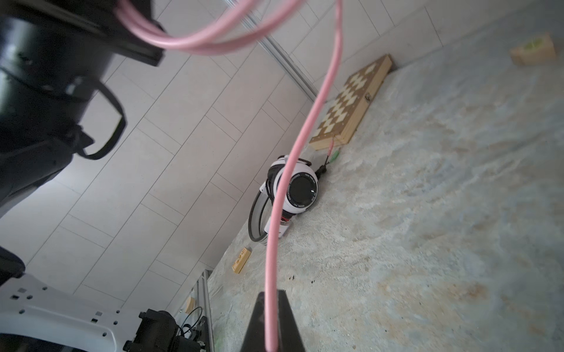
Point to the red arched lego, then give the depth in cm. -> This image doesn't seem to have a red arched lego in it.
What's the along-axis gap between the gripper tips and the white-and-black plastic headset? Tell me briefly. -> 28.1 cm along the approach axis.
